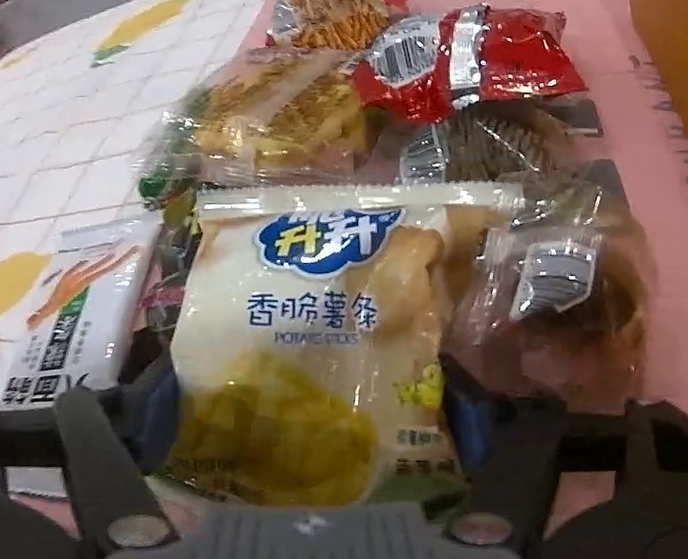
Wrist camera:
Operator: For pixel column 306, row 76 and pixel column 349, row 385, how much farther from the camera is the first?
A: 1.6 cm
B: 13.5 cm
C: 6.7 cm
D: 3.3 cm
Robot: B
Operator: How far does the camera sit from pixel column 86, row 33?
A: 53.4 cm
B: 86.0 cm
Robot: A
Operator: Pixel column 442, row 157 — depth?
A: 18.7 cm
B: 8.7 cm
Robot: A
